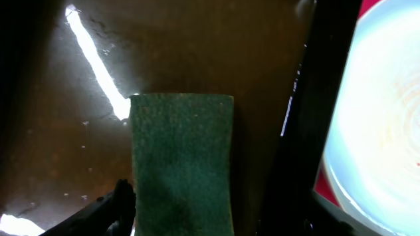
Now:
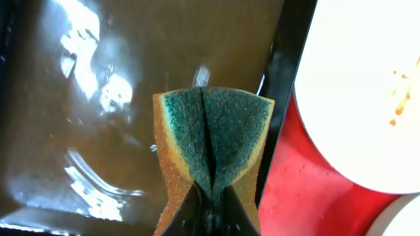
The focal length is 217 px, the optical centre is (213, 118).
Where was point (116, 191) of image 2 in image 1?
out of view
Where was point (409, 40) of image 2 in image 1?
out of view
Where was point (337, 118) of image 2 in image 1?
[371, 180]
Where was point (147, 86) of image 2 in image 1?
hidden
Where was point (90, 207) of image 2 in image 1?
out of view
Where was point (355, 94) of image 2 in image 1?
[392, 152]
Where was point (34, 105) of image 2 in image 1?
[29, 170]
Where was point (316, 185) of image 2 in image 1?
out of view
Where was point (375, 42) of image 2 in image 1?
[412, 92]
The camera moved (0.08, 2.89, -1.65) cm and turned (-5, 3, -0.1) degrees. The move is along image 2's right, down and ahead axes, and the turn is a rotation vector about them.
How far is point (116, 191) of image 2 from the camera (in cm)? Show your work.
Same point in image 1: out of view, so can't triangulate
Estimated depth ≈ 15.3 cm
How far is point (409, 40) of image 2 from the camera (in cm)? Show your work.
Same point in image 1: out of view, so can't triangulate
Estimated depth ≈ 17.2 cm
